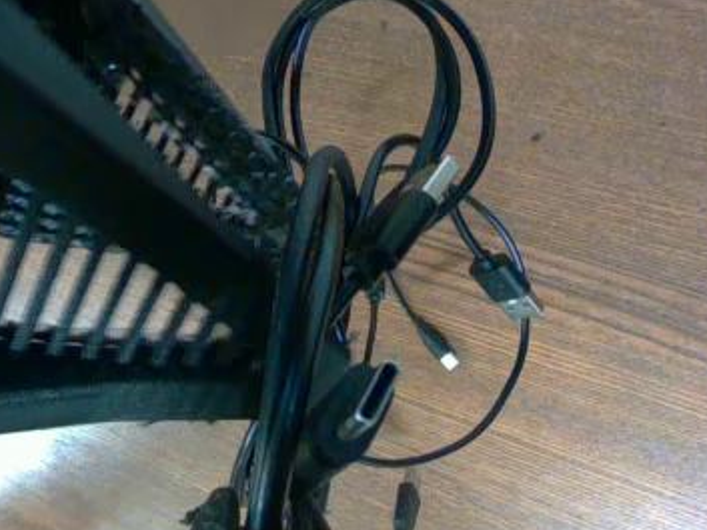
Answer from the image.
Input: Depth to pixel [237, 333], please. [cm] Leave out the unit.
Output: 9.8
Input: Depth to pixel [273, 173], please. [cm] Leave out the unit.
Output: 14.2
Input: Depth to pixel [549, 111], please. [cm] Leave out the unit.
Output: 37.0
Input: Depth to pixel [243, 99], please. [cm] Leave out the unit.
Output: 41.8
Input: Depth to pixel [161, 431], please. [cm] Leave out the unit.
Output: 42.0
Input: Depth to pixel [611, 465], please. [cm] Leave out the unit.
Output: 35.2
